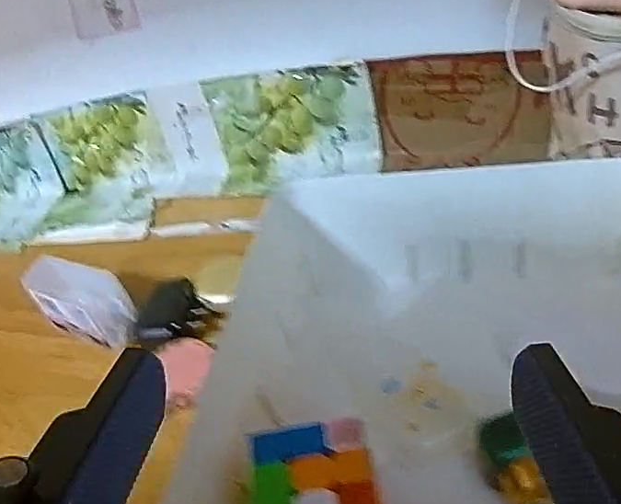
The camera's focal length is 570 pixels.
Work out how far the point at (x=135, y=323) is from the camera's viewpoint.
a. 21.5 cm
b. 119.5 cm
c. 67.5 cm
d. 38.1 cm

d

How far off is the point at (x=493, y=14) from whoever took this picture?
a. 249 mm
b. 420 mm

b

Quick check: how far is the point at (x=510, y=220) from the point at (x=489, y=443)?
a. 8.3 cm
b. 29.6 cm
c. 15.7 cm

c

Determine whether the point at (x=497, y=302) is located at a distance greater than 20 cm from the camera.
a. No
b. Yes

b

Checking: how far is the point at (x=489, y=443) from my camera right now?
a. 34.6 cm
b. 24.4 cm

b

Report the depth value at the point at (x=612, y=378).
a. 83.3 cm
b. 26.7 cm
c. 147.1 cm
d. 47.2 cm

b

